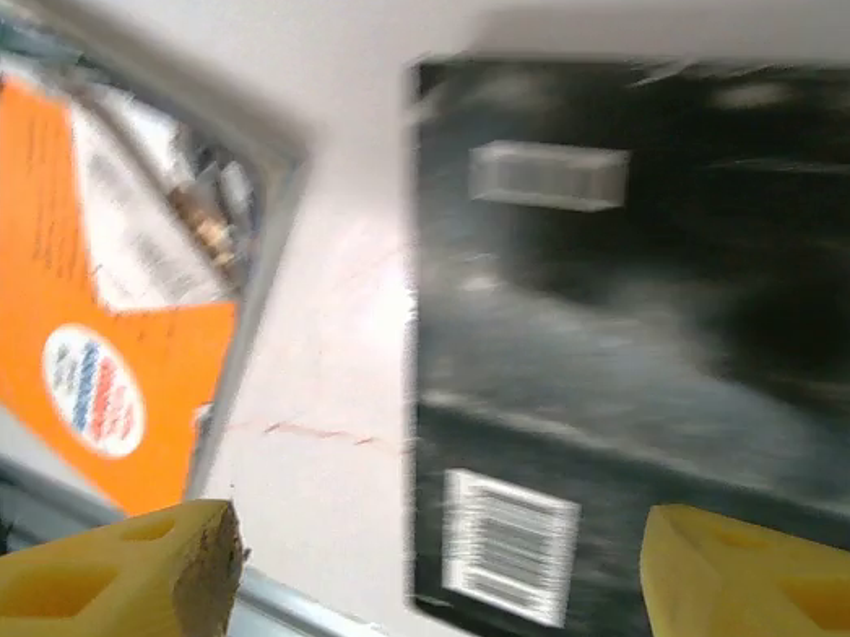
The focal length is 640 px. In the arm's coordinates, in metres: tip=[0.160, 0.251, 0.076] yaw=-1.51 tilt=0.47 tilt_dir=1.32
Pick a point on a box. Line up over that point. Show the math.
Box: pixel (686, 264)
Spot straight below the gripper: (540, 398)
Gap right in the image ≈ 0.025 m
Gap up in the image ≈ 0.033 m
Image right, in the arm's axes = (cos(yaw), sin(yaw)) = (cos(-1.51), sin(-1.51)) = (0.061, -0.998)
Image up, in the arm's axes = (-sin(yaw), cos(yaw)) = (0.998, 0.061)
Move = gap right × image right + gap up × image up = 0.025 × (0.061, -0.998) + 0.033 × (0.998, 0.061) = (0.034, -0.023) m
Target = tip + move = (0.160, 0.251) + (0.034, -0.023) = (0.194, 0.228) m
Distance to move = √(0.034² + (-0.023)²) = 0.041 m
Lined up to begin with (within 0.02 m)? 0.041 ≥ 0.02, so no
